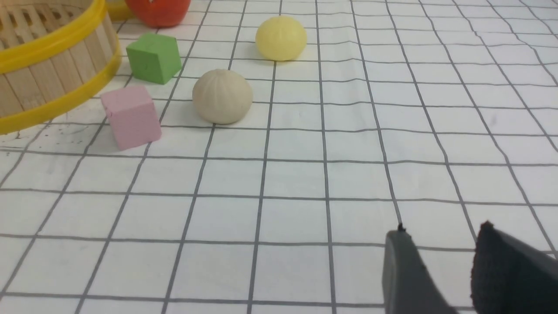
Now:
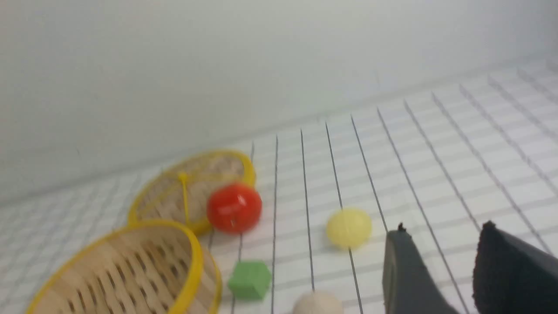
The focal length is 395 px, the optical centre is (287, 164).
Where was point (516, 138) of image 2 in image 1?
[469, 20]
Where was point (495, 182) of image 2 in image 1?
[439, 45]
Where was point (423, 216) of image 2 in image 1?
[360, 54]
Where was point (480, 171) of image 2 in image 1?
[427, 35]
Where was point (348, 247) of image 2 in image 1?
[275, 61]
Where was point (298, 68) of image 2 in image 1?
out of view
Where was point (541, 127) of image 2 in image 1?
[495, 18]
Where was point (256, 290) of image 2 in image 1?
[159, 62]
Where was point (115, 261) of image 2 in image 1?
out of view
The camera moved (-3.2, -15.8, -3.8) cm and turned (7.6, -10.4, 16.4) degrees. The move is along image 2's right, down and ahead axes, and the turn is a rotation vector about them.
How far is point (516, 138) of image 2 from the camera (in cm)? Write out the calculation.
In image 1: (469, 20)
Lens distortion: small
With the camera's turn undone = (469, 20) rotated by (-7.6, 10.4, -16.4) degrees = (507, 9)
Parallax in y = 9 - 138 = -129 px
Pixels from centre = 9 - 164 = -155 px
Depth = (focal length * move down - pixels from centre * move ahead) / parallax = (395 * (-15.8) - (-155) * (-3.8)) / (-129) = (-6241 - 589) / (-129) = -6830 / (-129) = 52.9 cm
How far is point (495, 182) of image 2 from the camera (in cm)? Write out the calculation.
In image 1: (439, 45)
Lens distortion: small
With the camera's turn undone = (439, 45) rotated by (-7.6, 10.4, -16.4) degrees = (484, 43)
Parallax in y = 43 - 182 = -139 px
Pixels from centre = 43 - 164 = -121 px
Depth = (focal length * move down - pixels from centre * move ahead) / parallax = (395 * (-15.8) - (-121) * (-3.8)) / (-139) = (-6241 - 459.8) / (-139) = -6700.8 / (-139) = 48.2 cm
